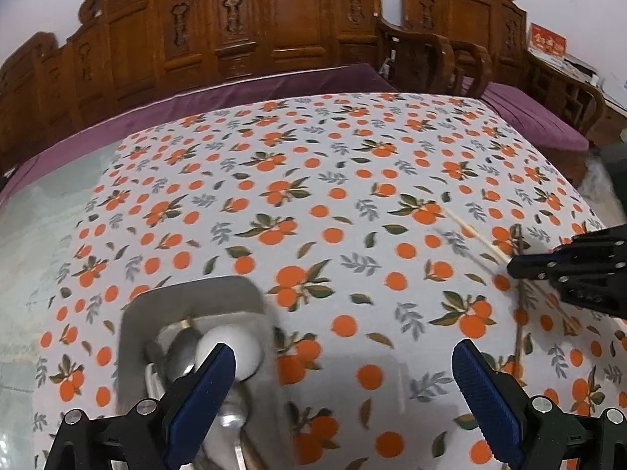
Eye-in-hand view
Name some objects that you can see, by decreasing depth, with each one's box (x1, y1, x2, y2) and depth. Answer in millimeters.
1. purple seat cushion: [481, 83, 589, 152], 765 mm
2. white ball: [196, 324, 263, 381], 209 mm
3. metal spoon: [163, 319, 203, 383], 202 mm

